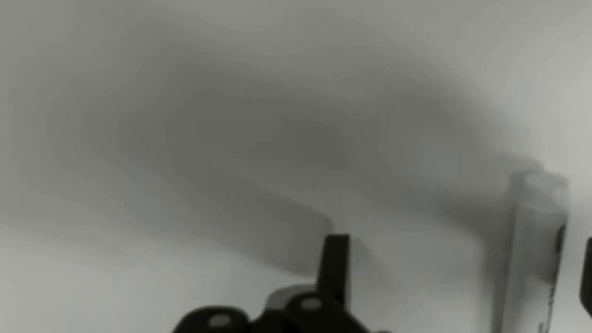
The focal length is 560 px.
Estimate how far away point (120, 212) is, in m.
0.157
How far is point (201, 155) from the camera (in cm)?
15.3
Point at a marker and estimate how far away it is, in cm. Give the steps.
Position in the image: (532, 283)
Opposite edges: (507, 275), (556, 280)
Apparent size = √((556 - 507)² + (280 - 275)²) = 49 px
Actual size ≈ 1.6 cm
Depth = focal length · actual size / apparent size = 560 · 1.6 / 49 = 18.3 cm
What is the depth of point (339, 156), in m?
0.160
